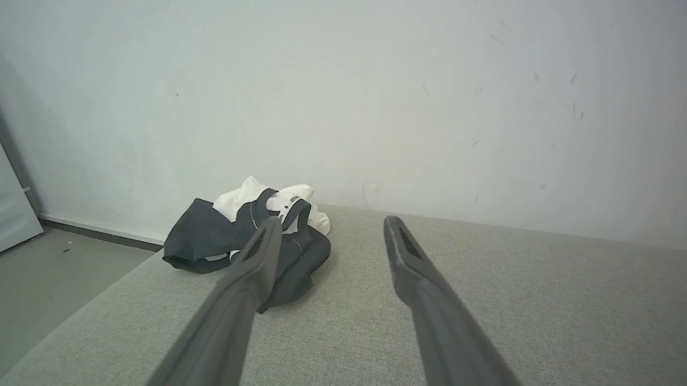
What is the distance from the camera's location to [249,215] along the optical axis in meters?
0.319

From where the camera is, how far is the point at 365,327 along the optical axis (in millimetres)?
264

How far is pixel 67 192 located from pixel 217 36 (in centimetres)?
98.0

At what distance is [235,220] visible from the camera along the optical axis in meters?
0.330

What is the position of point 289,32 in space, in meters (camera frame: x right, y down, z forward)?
(-0.113, -0.330, 0.562)

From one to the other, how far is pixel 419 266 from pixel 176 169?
90.4cm

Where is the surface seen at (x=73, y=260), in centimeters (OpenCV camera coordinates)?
(-106.7, 29.6, 100.1)

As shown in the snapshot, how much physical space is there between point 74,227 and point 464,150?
1593 millimetres

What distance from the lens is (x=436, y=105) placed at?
1.811 feet

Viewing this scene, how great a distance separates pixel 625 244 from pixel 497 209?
233 mm

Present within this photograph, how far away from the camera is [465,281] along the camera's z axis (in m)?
0.317

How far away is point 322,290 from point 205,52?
626mm

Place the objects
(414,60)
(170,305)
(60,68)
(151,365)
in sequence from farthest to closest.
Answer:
(60,68)
(414,60)
(170,305)
(151,365)

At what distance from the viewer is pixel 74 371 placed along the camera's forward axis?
240mm

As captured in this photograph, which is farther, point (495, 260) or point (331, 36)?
point (331, 36)

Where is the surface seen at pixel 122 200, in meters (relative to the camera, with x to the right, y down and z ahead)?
(-0.802, 0.052, 0.942)

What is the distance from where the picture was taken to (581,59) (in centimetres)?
45.2

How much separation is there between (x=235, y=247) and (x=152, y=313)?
0.121 meters

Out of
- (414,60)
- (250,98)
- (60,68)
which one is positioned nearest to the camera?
(414,60)

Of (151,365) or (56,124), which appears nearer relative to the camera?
(151,365)

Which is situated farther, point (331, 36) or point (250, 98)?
point (250, 98)

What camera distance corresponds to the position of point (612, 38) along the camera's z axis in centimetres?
42.5

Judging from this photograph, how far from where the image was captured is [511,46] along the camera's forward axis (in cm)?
47.4
